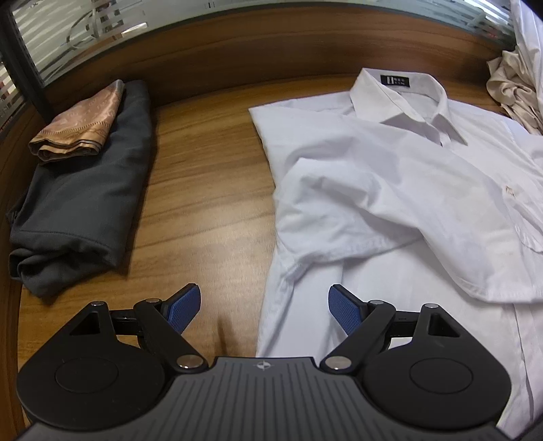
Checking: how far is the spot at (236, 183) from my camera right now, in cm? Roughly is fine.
~25 centimetres
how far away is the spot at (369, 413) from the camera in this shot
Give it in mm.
~40 millimetres
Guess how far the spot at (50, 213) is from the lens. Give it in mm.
~193 millimetres
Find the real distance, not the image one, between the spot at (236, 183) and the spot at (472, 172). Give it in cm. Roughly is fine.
~29 centimetres
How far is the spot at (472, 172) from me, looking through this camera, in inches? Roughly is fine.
~9 inches
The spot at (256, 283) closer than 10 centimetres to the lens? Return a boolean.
False
